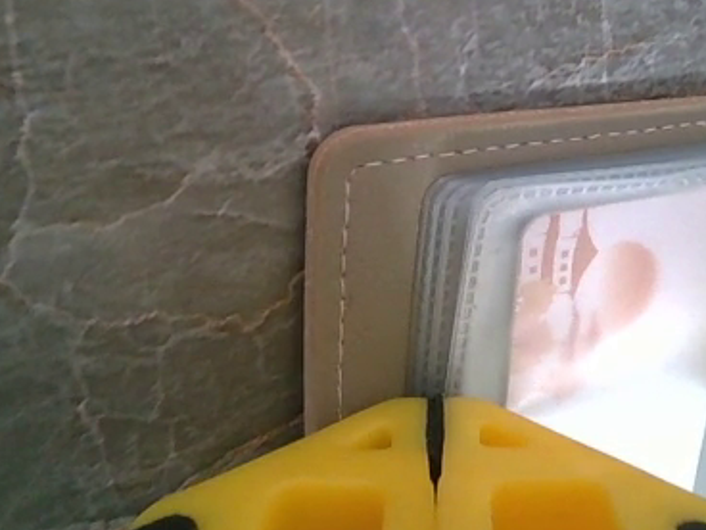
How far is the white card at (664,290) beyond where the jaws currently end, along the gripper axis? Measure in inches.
0.5 in
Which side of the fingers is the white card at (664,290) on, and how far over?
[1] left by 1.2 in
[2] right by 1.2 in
2
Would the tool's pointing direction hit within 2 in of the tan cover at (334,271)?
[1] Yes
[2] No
1
